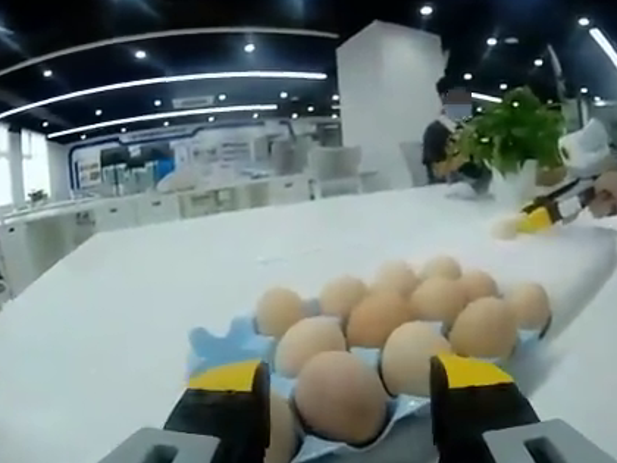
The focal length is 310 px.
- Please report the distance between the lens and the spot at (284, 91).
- approximately 16.7 ft
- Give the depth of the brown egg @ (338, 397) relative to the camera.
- approximately 0.4 ft
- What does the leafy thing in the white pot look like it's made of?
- Green leaves, real or artificial
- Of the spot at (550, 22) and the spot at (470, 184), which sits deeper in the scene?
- the spot at (550, 22)
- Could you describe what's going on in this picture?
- A gripper with black and yellow fingers is positioned over a light blue tray of brown eggs on a long white table. Another yellow and black gripper is near a single egg farther along the table, close to a potted green plant. Behind them is a large room with a dark ceiling, and a person is visible in the background.
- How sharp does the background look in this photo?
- The background is rather soft and blurry.
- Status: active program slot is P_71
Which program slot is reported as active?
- The active program slot is P_71.
